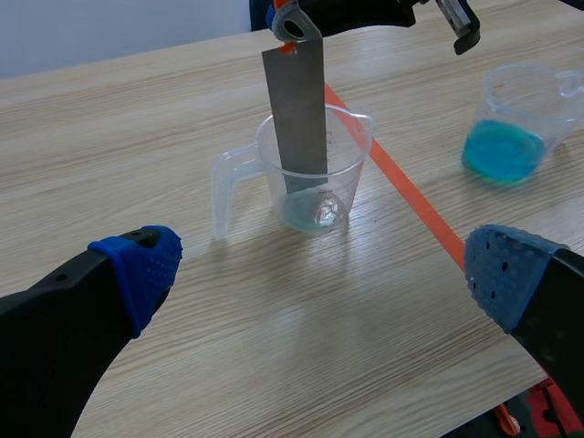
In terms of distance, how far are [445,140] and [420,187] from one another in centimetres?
8.8

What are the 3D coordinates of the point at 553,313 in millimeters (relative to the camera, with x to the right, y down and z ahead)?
(58, 20, 80)

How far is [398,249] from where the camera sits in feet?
1.102

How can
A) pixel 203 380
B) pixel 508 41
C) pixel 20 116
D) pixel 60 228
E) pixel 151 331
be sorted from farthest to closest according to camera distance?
pixel 508 41, pixel 20 116, pixel 60 228, pixel 151 331, pixel 203 380

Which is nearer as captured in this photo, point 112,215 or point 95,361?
point 95,361

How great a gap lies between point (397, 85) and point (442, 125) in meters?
0.099

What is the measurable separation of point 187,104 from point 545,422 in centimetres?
49.5

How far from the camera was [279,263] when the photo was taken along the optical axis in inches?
12.99

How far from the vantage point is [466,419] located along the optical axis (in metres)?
0.253

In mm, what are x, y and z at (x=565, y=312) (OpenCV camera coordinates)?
(59, 19, 77)

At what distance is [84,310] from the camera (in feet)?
0.246

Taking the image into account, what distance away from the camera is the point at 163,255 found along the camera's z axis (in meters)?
0.100

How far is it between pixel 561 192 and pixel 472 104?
0.165m

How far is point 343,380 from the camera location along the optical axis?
27.0cm

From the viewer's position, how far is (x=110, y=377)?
27.2cm

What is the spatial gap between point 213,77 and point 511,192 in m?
0.413

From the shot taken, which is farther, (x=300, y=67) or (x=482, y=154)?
(x=482, y=154)

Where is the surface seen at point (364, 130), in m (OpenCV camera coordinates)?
(0.058, -0.080, 0.299)

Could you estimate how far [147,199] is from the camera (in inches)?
14.89

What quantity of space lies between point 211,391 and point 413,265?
0.659 ft

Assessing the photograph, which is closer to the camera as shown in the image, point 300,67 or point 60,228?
point 300,67

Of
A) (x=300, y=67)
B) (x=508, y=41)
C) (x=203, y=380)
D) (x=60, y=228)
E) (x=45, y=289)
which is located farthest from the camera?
(x=508, y=41)

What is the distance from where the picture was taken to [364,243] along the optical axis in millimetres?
341
